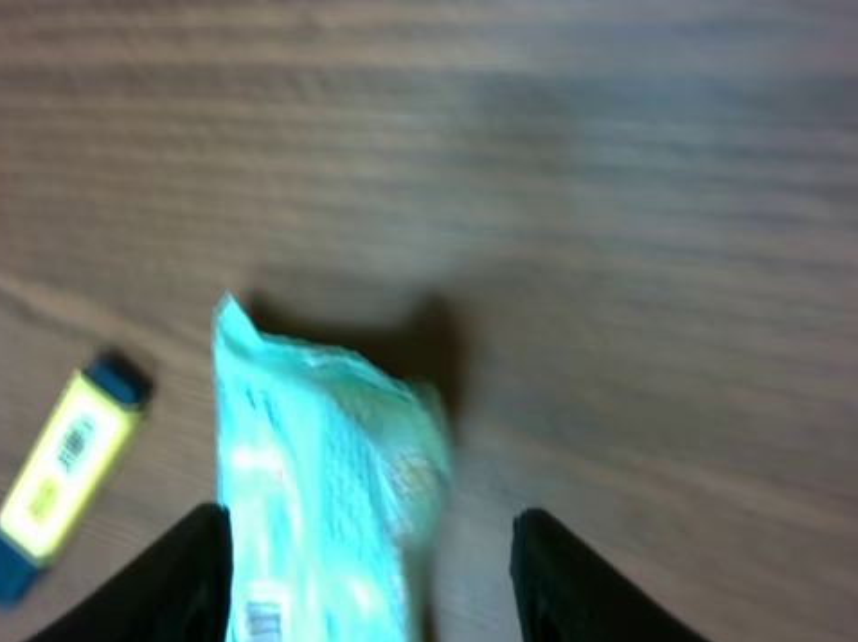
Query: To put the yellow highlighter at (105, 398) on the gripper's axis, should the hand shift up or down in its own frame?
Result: down
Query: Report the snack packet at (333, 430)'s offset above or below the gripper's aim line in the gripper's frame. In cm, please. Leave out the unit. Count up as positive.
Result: -2.0
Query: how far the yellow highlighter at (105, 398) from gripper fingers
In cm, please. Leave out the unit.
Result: 14.0
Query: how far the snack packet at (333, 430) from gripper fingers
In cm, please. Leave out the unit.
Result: 6.3
